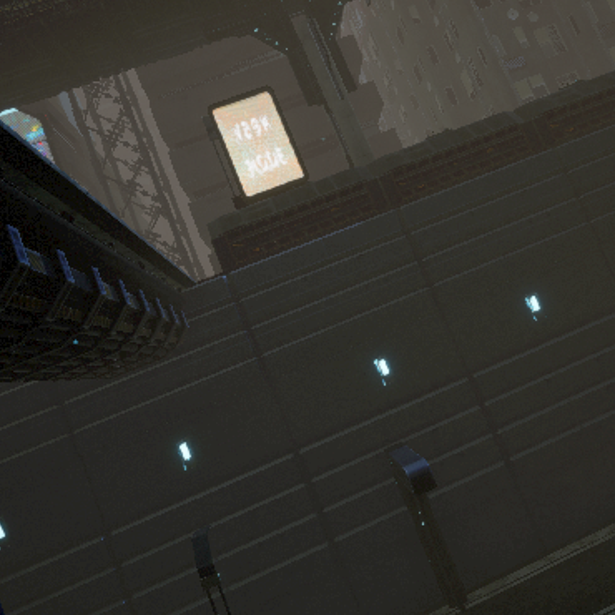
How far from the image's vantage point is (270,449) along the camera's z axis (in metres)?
16.7

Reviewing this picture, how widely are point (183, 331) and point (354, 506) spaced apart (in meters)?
7.39

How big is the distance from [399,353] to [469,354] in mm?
2299

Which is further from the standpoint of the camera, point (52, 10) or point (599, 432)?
point (52, 10)

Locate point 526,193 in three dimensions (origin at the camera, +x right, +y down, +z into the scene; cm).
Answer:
(746, -389, 1746)

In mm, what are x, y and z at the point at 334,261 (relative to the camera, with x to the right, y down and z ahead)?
(957, -1527, 17399)

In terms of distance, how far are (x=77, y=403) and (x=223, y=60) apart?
840 inches

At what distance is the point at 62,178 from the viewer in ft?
26.9

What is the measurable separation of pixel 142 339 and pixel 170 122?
19.3 m

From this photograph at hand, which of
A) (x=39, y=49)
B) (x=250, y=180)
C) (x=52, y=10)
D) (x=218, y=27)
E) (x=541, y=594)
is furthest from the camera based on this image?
(x=250, y=180)

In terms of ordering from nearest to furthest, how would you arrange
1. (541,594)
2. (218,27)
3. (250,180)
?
1. (541,594)
2. (218,27)
3. (250,180)

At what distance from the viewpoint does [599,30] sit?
93.2ft

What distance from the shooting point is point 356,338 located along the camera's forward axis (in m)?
16.9

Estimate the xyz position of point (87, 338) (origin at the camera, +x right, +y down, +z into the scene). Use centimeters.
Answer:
(-411, 56, 1039)

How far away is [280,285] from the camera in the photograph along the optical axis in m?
17.1

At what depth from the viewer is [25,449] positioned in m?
16.7

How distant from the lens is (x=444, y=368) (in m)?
17.0

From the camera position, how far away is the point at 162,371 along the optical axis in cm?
1679

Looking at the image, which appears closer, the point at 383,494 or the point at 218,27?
the point at 383,494

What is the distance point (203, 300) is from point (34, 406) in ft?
19.3

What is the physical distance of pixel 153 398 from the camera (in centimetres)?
1691

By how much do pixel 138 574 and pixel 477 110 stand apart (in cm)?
3003

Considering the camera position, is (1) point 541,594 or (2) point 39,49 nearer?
(1) point 541,594
